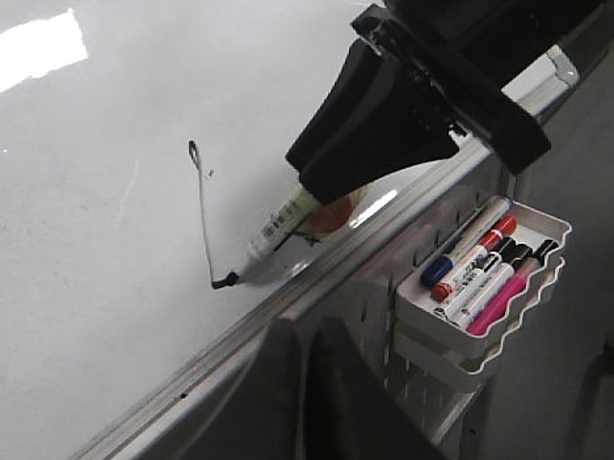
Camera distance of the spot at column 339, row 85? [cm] 30.9 cm or so.
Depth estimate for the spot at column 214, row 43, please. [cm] 38.1 cm from the camera.
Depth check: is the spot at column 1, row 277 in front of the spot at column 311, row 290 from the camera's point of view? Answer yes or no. Yes
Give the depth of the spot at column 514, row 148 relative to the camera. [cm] Looks like 25.6 cm.
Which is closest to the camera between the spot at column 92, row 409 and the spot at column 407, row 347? The closer one is the spot at column 92, row 409.
